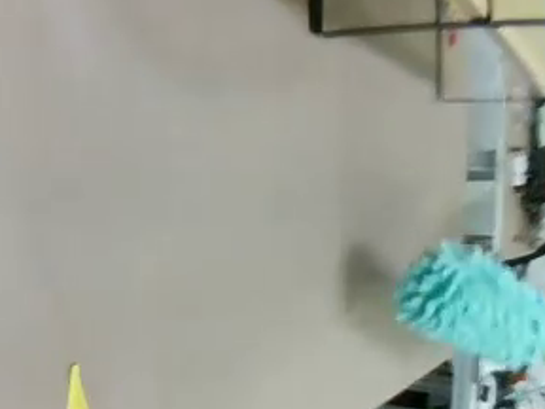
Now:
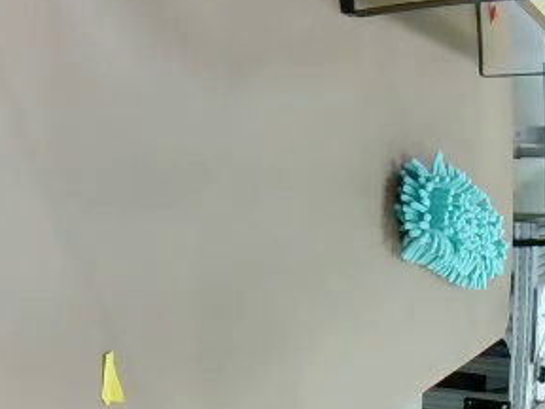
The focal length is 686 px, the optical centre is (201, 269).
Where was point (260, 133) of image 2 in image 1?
[227, 148]
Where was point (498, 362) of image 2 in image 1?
[441, 381]
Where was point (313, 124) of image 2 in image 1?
[278, 141]
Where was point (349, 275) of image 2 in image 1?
[306, 292]
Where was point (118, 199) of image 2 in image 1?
[89, 210]
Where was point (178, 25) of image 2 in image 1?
[155, 37]
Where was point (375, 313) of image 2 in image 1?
[330, 330]
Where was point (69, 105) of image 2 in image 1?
[45, 112]
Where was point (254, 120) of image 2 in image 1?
[223, 135]
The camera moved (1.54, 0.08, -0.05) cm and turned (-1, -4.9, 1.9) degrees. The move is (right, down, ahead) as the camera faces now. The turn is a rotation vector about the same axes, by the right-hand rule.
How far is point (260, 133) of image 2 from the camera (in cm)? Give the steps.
Match in image 1: (227, 148)
Lens distortion: small
Without the rotation = (227, 148) rotated by (1, 4.9, -1.9) degrees = (282, 133)
Shift in x = 282 - 260 = 22 px
Pixels from centre = 282 - 201 = 81 px
Depth = (focal length * move right - pixels from centre * move ahead) / shift = (686 * 1.54 - 81 * (-0.05)) / 22 = (1056.44 - (-4.05)) / 22 = 1060.49 / 22 = 48.2 cm
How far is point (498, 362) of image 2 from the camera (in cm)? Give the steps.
Match in image 1: (441, 381)
Lens distortion: too large to triangulate
Depth by eye ≈ 228.1 cm
